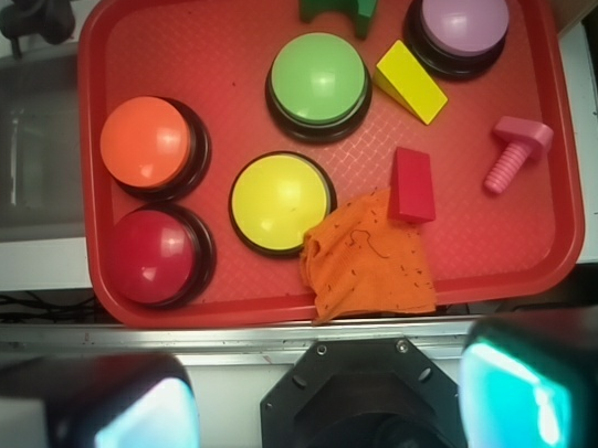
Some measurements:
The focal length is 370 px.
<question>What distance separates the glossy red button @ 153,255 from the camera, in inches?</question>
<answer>10.3 in</answer>
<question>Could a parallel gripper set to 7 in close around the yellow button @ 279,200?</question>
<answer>Yes</answer>
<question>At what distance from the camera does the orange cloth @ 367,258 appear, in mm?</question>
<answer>273 mm</answer>
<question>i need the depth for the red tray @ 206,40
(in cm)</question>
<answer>30.6 cm</answer>
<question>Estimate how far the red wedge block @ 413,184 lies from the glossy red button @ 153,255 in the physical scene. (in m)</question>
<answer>0.203 m</answer>
